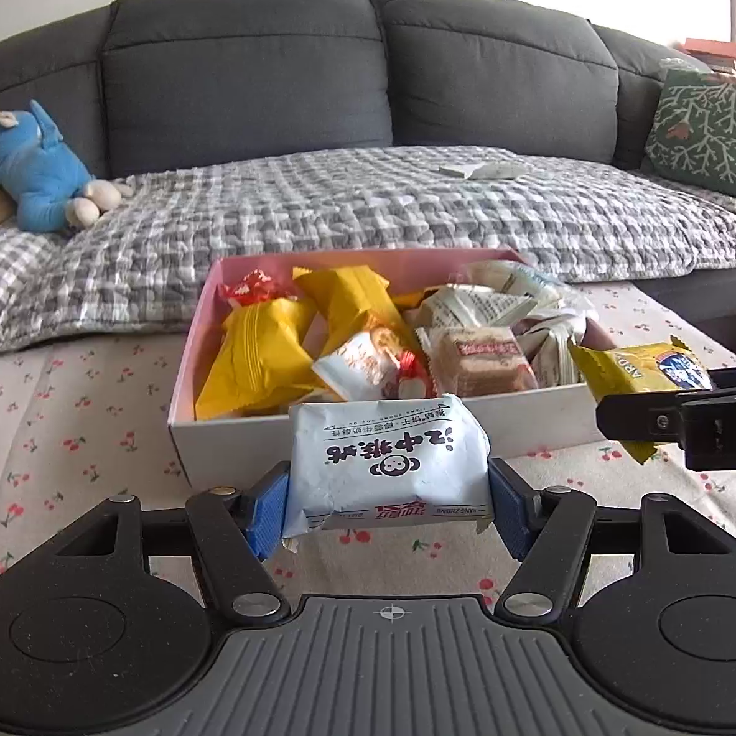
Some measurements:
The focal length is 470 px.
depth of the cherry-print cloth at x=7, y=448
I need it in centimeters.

22.9 centimeters

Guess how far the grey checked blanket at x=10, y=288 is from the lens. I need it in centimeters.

37.3 centimeters

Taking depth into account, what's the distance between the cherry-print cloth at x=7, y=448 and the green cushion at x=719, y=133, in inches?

51.1 inches

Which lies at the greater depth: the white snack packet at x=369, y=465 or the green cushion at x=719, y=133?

the green cushion

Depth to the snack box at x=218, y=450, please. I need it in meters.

0.203 meters

